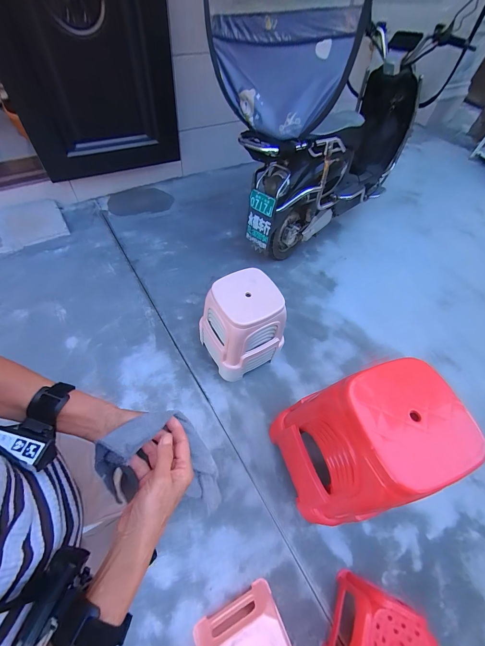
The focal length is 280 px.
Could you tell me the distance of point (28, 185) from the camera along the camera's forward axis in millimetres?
1690

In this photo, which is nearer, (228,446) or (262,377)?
(228,446)

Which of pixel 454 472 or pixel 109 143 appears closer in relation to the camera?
pixel 454 472

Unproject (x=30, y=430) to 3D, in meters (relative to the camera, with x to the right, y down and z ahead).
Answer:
(-0.257, 0.130, 0.338)

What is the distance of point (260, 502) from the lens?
3.521 feet

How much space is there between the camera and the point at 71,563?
28.4cm

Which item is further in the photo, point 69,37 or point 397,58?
point 397,58

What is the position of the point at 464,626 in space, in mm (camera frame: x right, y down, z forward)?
(743, 1016, 933)

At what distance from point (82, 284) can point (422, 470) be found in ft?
5.567

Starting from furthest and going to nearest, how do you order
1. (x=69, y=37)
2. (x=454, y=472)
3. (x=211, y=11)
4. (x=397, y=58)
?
(x=397, y=58), (x=69, y=37), (x=211, y=11), (x=454, y=472)

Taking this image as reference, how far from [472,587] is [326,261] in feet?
5.203

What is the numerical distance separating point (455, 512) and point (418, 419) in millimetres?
838

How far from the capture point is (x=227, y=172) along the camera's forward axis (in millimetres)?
2184

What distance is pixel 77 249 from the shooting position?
1.682 meters

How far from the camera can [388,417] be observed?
2.249ft

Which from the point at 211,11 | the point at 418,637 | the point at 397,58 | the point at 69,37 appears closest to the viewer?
the point at 418,637

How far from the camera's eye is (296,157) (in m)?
1.265

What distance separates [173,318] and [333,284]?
963mm

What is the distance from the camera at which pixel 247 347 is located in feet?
3.742

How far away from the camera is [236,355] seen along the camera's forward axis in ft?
3.852

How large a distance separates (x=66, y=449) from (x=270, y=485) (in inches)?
32.15

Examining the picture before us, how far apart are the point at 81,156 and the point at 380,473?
2143mm

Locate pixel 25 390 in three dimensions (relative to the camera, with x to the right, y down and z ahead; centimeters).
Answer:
(-26.6, 8.3, 34.1)
